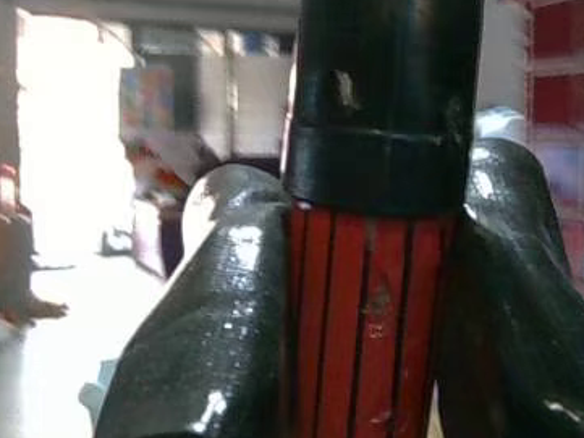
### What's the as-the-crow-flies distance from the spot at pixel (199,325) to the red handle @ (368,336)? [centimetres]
Around 2.4 centimetres, point to point.

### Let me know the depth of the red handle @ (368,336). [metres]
Depth: 0.079 metres.

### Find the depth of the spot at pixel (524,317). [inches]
2.5 inches or so.

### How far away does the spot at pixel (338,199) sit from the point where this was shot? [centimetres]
I'd estimate 7.7 centimetres.

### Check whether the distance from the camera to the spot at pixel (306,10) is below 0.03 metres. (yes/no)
no

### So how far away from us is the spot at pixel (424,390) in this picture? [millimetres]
The camera is 83 millimetres from the spot at pixel (424,390).

